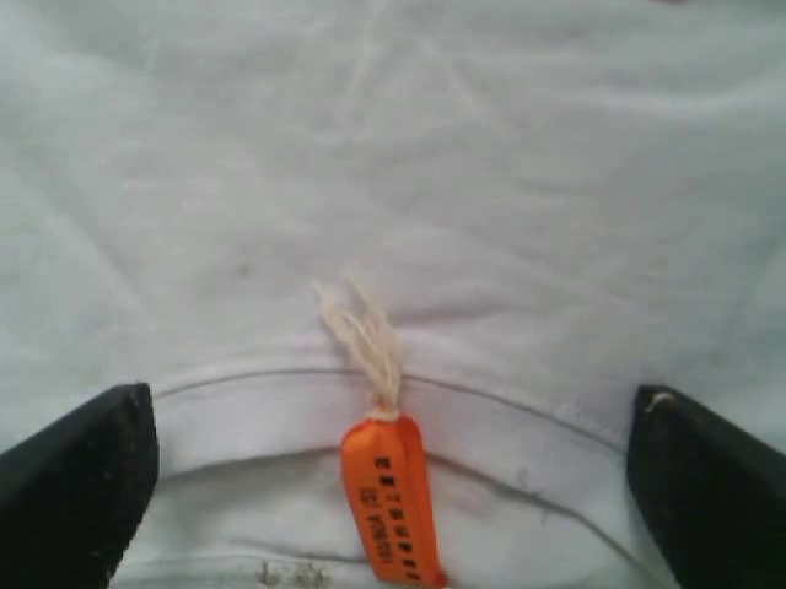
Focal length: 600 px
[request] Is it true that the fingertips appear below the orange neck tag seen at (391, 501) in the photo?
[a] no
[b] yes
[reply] [a]
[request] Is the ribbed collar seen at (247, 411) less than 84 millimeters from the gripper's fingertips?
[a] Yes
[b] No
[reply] [a]
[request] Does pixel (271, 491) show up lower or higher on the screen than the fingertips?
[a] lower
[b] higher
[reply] [a]
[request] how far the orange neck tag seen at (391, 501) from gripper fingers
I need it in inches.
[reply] 0.6 inches.
